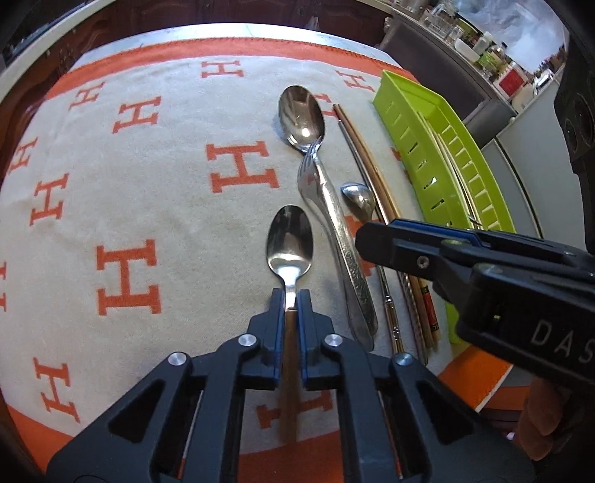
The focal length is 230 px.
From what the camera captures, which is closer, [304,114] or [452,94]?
[304,114]

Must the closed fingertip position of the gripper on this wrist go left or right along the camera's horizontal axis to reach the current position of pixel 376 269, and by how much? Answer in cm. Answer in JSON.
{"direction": "right", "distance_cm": 6.0}

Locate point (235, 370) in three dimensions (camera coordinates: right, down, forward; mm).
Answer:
(-18, 43, 61)

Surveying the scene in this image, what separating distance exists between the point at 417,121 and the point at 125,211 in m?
0.250

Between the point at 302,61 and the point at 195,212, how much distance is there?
0.255m

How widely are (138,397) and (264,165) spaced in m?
0.157

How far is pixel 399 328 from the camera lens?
14.0 centimetres

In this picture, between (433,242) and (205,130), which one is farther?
(205,130)

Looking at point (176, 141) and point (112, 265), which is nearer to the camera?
point (112, 265)

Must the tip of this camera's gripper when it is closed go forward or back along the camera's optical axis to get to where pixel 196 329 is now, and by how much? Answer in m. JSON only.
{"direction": "back", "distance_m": 0.019}

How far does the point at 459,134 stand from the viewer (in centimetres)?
22.1

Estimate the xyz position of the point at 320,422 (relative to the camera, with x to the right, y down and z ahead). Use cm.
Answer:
(1.8, 11.7, 10.4)

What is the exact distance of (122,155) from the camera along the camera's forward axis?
0.450ft

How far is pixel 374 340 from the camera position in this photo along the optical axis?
5.22 inches

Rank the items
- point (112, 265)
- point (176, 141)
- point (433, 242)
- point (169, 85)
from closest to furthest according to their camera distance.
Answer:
point (433, 242)
point (112, 265)
point (176, 141)
point (169, 85)

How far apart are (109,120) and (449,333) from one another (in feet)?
1.190

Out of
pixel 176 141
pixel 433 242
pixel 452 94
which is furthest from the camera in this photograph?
pixel 452 94

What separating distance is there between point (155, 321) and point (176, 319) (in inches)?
0.52

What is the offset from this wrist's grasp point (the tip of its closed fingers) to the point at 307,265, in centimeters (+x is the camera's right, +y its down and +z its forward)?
(1.0, -1.5, 0.7)

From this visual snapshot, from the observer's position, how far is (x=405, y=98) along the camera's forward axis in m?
0.180

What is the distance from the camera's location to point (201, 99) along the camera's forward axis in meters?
0.175

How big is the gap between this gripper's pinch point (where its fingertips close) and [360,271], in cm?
4.9

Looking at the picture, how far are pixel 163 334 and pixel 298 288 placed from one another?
8.5cm

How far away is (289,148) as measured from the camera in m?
0.174

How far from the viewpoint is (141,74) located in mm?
176

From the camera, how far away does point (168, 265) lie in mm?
121

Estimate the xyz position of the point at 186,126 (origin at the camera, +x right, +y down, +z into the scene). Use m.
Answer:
(-0.087, -0.088, 0.160)
